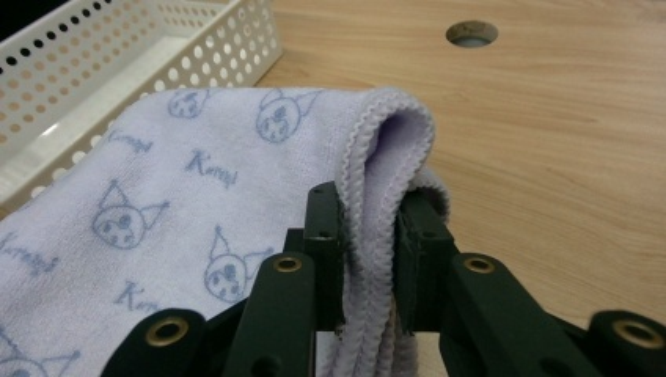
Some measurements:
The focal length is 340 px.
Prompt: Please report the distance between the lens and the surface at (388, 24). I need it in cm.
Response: About 37.5 cm.

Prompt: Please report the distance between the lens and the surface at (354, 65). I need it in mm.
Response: About 340 mm.

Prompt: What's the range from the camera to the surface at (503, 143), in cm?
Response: About 25.2 cm.

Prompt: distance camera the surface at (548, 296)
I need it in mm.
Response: About 185 mm.

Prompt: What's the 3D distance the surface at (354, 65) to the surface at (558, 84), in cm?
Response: About 17.9 cm.

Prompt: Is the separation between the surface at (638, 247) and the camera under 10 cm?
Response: No.

